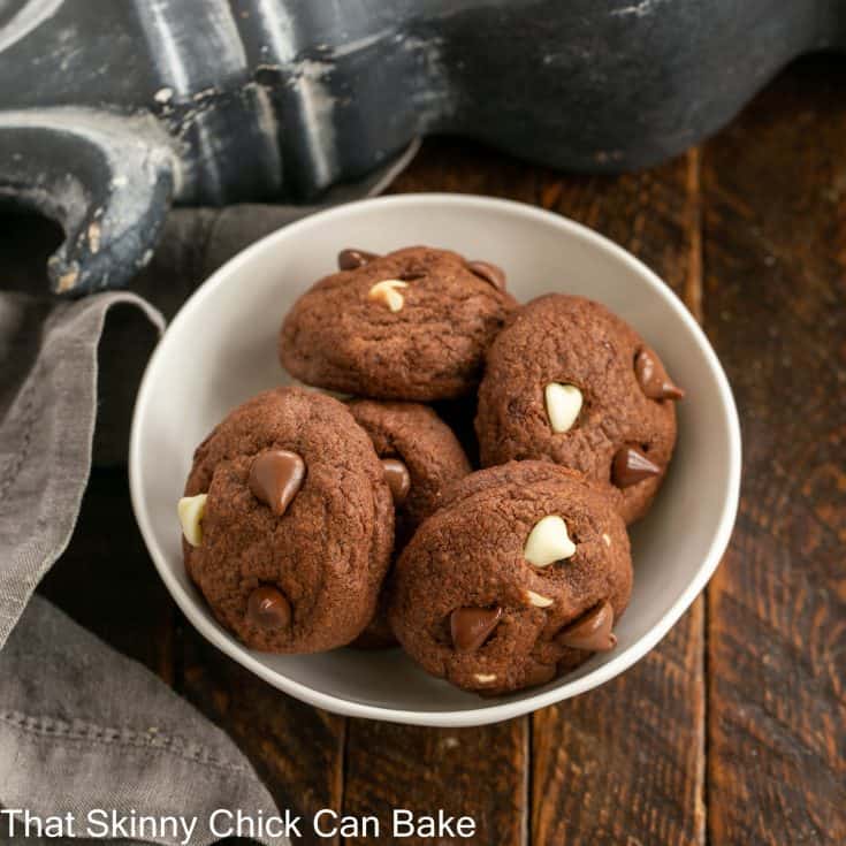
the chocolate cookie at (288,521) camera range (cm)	39.7
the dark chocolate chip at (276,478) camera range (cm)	39.4
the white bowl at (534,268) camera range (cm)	48.0
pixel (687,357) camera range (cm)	44.9
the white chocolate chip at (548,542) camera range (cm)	38.9
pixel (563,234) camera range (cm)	47.1
